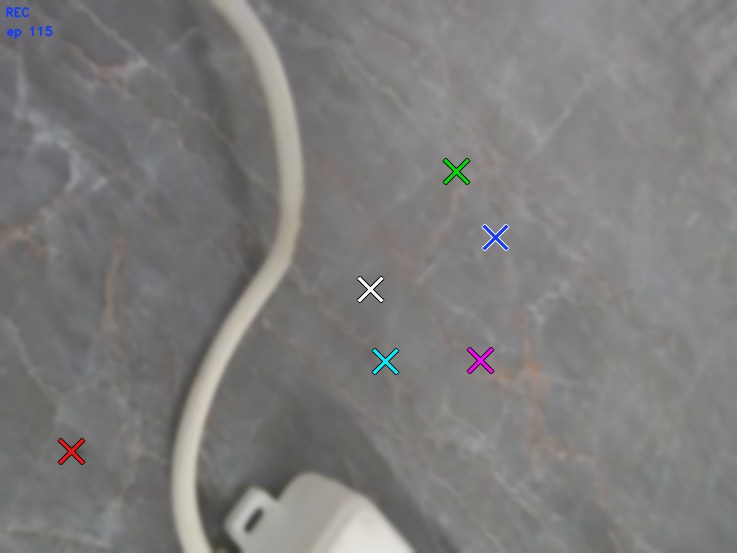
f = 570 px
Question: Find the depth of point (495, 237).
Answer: 9.0 inches

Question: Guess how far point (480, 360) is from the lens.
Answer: 8.7 inches

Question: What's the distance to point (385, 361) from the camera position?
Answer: 7.6 inches

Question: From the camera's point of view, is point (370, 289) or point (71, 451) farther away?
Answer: point (370, 289)

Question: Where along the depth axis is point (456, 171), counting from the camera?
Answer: 8.6 inches

